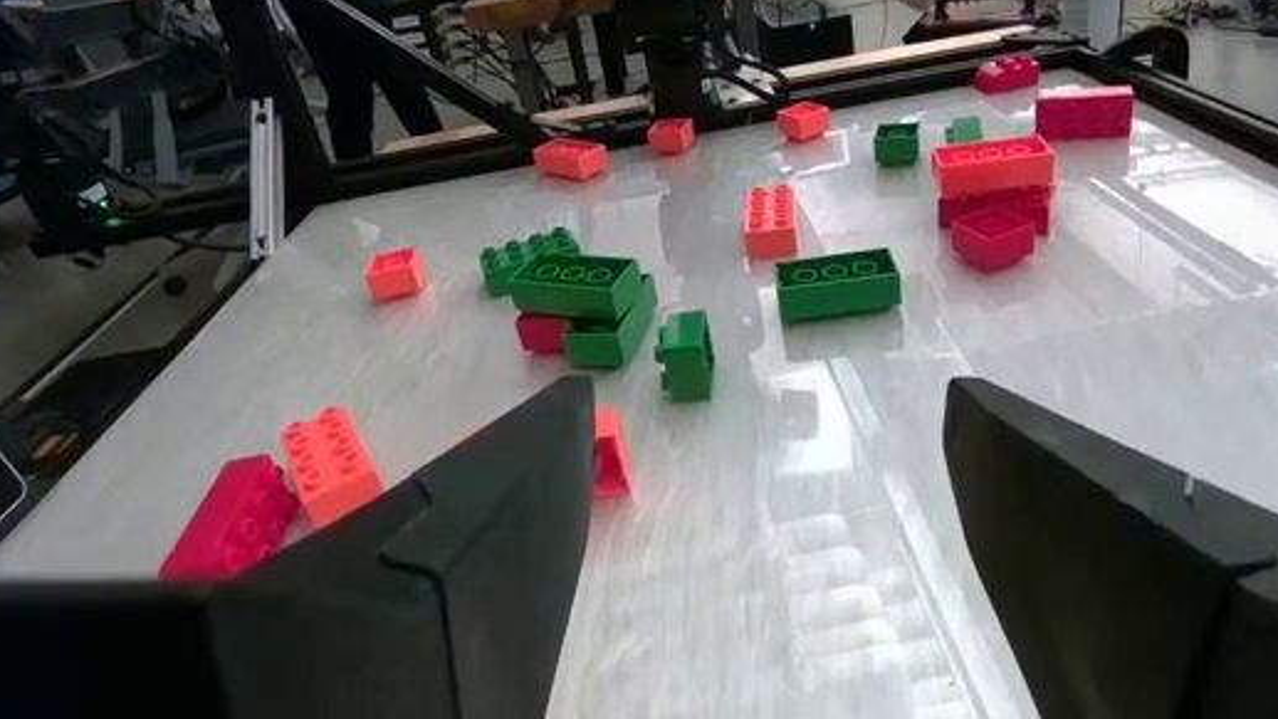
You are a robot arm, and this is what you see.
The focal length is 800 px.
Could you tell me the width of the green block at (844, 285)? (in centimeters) I'd put it at 3.5 cm.
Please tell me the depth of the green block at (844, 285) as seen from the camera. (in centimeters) 42.3 cm, roughly.
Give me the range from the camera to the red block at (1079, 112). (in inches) Its depth is about 23.2 in.
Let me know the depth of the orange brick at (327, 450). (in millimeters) About 365 mm.
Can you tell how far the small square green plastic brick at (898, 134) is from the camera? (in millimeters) Looks like 614 mm.
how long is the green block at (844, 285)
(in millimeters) About 62 mm.
